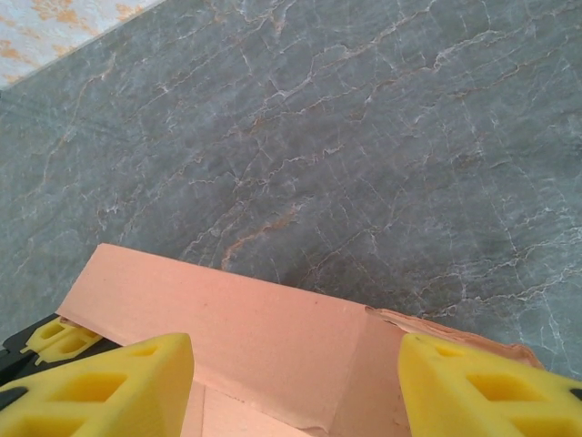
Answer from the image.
### how much the gripper must go left-right, up-down and front-back for touching the salmon paper box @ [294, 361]? Answer in a sentence.
That's 0.001 m left, 0.009 m down and 0.003 m forward.

